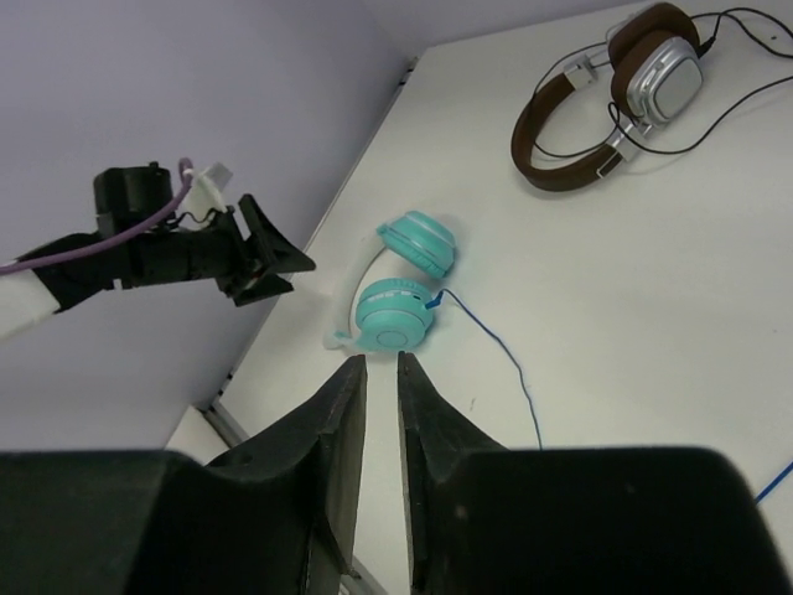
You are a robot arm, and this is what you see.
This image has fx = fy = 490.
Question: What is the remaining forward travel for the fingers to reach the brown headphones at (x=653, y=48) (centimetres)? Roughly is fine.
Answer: 37 centimetres

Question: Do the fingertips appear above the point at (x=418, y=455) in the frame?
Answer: Yes

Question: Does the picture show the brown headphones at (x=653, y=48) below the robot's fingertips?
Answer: No

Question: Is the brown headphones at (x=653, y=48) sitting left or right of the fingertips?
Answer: Right

